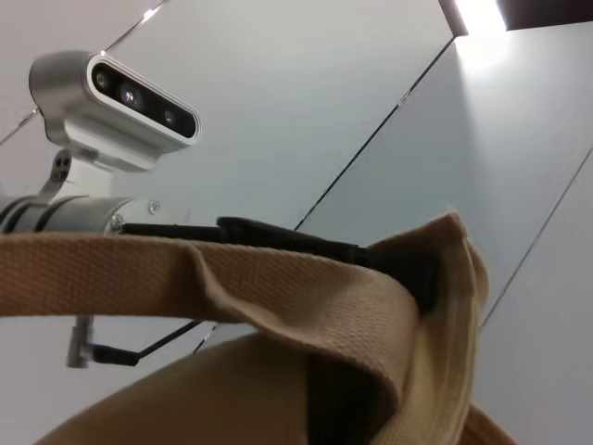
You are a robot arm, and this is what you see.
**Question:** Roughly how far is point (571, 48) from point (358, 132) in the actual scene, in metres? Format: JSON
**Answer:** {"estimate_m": 0.385}

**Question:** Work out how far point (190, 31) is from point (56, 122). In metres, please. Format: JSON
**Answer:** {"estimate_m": 0.551}

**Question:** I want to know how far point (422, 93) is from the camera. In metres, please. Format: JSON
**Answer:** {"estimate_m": 1.126}

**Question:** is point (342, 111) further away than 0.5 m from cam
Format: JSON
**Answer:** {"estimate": true}

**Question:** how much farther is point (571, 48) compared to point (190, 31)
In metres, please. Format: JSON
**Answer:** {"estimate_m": 0.154}

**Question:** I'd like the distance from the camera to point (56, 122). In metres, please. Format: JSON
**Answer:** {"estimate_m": 0.307}

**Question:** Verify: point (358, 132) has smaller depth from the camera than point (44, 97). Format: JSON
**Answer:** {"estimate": false}

